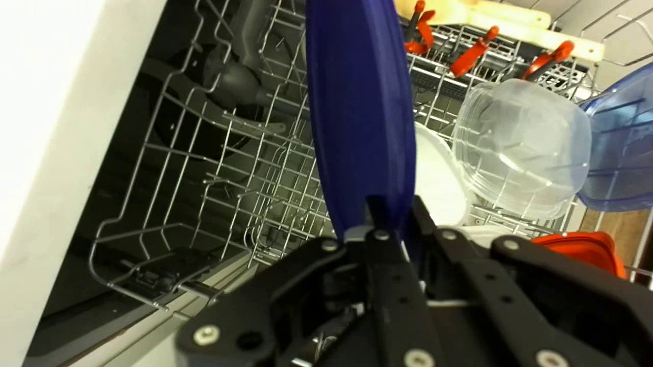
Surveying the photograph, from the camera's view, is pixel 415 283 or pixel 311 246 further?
pixel 311 246

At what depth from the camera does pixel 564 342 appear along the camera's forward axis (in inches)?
2.88

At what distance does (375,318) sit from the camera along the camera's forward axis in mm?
90

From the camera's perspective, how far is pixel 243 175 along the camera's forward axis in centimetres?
53.6

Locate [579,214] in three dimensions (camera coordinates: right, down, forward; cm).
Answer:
(31.0, 3.7, 46.3)

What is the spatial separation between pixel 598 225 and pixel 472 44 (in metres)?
0.283

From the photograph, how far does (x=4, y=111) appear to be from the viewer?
15.1 centimetres

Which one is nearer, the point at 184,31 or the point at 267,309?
the point at 267,309

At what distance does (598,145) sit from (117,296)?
590mm

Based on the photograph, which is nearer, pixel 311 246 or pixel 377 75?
pixel 311 246

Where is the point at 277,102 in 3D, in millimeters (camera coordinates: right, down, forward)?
(-71, -113, 511)

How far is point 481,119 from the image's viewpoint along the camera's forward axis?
1.551ft

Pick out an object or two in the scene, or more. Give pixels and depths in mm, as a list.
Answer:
- lid [359,112]: 165 mm

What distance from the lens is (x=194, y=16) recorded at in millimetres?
392

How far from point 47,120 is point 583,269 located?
0.200 metres

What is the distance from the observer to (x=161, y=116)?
0.414m

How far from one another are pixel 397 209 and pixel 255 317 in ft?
0.267

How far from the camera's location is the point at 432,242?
130 mm
